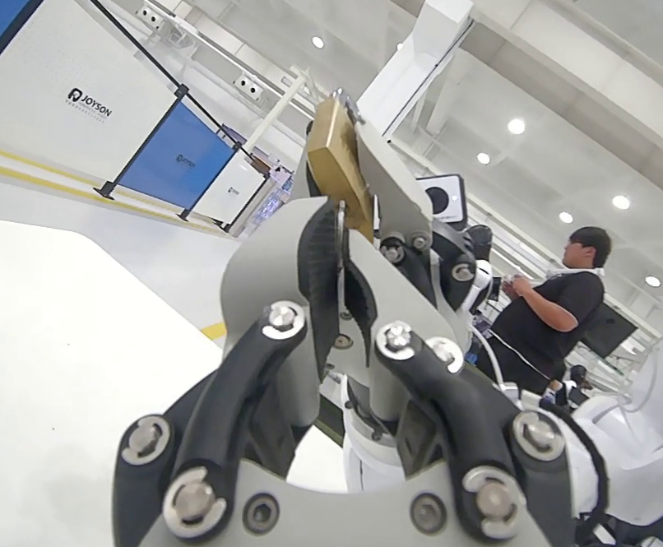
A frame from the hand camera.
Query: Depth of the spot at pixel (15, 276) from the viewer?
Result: 0.452 m
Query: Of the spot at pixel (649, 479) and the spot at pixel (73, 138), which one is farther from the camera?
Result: The spot at pixel (73, 138)
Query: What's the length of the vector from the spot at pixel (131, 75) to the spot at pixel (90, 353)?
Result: 2.983 m
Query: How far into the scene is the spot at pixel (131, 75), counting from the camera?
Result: 2.733 m
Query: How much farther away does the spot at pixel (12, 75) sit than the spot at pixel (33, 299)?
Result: 1.633 m
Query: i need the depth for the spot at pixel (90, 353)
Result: 0.437 m
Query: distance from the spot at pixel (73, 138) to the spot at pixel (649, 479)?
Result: 3.377 m
